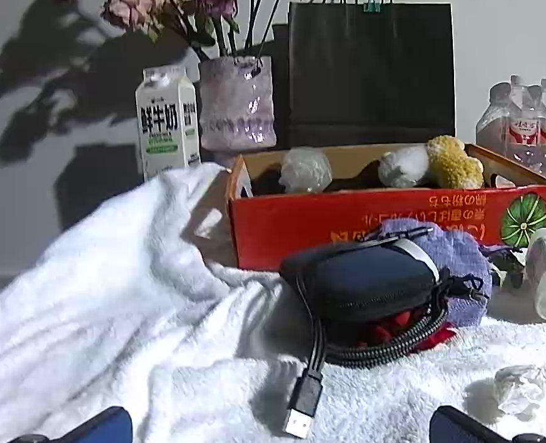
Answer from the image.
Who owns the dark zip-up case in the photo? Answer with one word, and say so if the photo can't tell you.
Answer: Unknown
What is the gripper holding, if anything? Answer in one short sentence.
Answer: The gripper doesn't appear to be holding anything.
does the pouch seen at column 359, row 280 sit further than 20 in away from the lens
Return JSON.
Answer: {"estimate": false}
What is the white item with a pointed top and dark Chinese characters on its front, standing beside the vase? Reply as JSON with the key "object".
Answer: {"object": "milk carton"}
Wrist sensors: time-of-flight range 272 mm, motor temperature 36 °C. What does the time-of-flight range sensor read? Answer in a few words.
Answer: 272 mm
